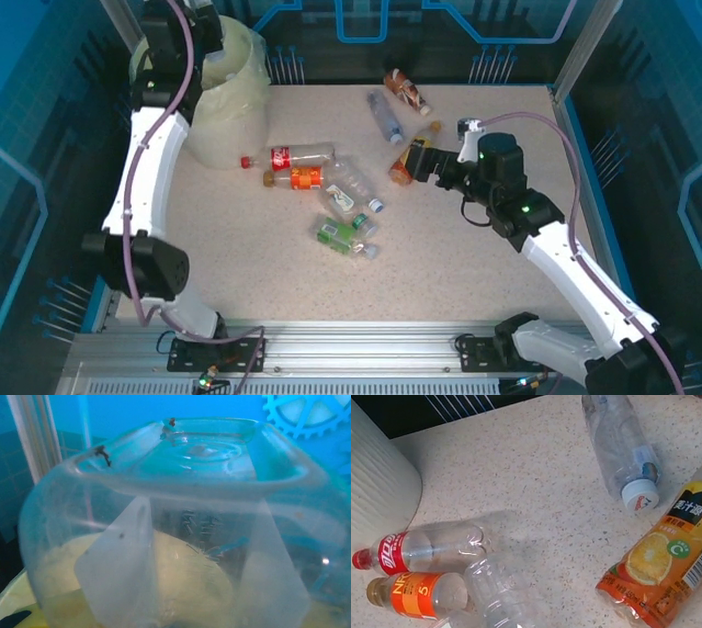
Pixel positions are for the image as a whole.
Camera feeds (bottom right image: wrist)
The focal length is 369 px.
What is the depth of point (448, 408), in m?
0.672
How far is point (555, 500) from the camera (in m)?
0.456
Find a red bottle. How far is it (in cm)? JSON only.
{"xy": [416, 550], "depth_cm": 47.1}
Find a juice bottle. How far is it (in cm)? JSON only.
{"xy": [670, 558], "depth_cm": 28.5}
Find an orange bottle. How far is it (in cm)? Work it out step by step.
Pixel: (418, 592)
Edges: (417, 573), (417, 618)
Apparent size = 618 - 573 = 45 px
True size ≈ 5.3 cm
Distance from the camera = focal length × true size / apparent size = 369 × 5.3 / 45 = 43.5 cm
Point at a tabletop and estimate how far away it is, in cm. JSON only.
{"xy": [566, 512], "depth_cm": 43.7}
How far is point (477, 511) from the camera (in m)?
0.524
